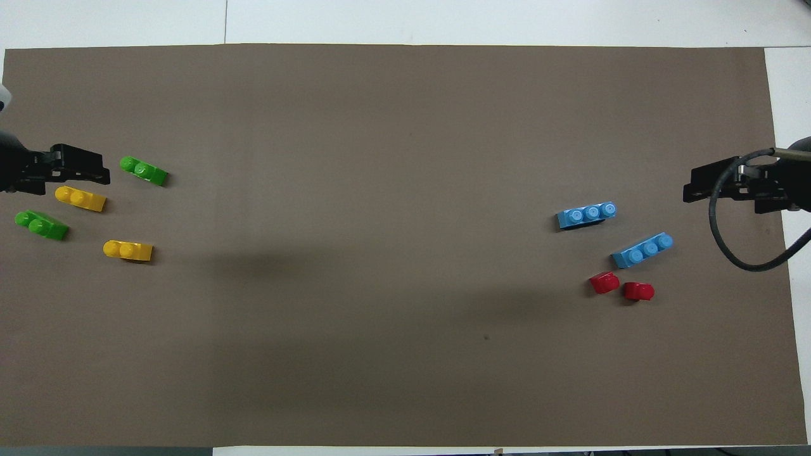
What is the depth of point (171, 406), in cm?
81.3
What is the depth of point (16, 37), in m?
0.917
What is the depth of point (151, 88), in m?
0.890
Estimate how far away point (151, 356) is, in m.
0.825
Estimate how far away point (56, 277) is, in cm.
84.8
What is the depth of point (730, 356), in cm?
83.0
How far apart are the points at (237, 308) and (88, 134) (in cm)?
47.5
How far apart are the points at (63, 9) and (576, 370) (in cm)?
128.7
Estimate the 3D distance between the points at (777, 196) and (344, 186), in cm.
66.1
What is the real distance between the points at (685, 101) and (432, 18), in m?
0.547
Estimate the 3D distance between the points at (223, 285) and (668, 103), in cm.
96.1
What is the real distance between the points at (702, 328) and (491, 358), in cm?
41.2
